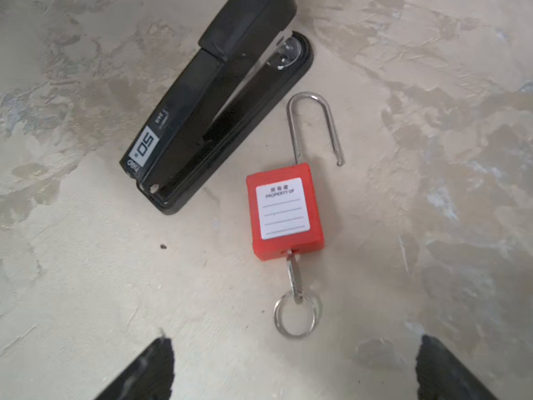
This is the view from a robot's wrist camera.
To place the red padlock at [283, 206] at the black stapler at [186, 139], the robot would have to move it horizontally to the left in the image.
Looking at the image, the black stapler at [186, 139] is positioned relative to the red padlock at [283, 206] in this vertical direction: up.
